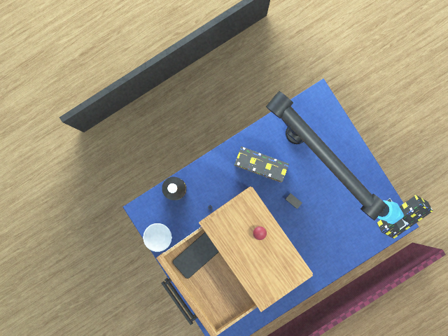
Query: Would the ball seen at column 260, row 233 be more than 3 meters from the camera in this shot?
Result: Yes
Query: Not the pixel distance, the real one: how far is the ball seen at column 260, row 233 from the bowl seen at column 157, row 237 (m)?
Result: 0.57
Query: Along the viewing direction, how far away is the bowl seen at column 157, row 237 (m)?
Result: 5.41
